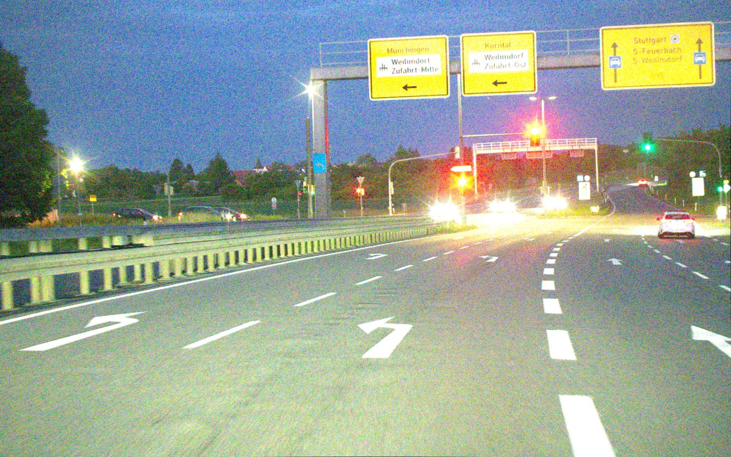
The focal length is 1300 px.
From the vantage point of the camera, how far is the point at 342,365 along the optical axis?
12979 mm

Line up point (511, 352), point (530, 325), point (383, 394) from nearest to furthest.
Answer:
point (383, 394) → point (511, 352) → point (530, 325)

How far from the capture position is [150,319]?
17.8 meters

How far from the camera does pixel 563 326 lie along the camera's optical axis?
59.2 feet

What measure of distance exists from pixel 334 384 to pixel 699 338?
272 inches

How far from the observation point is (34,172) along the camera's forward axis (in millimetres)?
73844

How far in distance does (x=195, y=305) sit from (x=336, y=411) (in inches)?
422

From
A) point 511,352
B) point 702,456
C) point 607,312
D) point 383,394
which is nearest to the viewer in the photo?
point 702,456

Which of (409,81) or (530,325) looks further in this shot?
(409,81)

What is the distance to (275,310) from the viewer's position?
1983 centimetres

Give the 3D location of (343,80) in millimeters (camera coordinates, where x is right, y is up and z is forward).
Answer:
(-733, 5387, 49381)

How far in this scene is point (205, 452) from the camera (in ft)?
27.2

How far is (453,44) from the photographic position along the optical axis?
48.4 meters

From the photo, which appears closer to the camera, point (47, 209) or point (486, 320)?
point (486, 320)

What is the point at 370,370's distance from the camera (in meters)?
12.6

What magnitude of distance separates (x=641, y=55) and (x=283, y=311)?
100 ft

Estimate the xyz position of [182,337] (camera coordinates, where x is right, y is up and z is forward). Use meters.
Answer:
(-2.15, -1.35, 15.53)

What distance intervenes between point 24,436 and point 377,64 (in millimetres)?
40688

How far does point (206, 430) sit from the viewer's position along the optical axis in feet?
30.1

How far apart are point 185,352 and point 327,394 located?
3498mm

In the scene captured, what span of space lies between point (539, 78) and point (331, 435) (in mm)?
40123

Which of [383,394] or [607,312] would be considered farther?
[607,312]

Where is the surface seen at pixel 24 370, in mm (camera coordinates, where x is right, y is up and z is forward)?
(-3203, -1378, 12350)
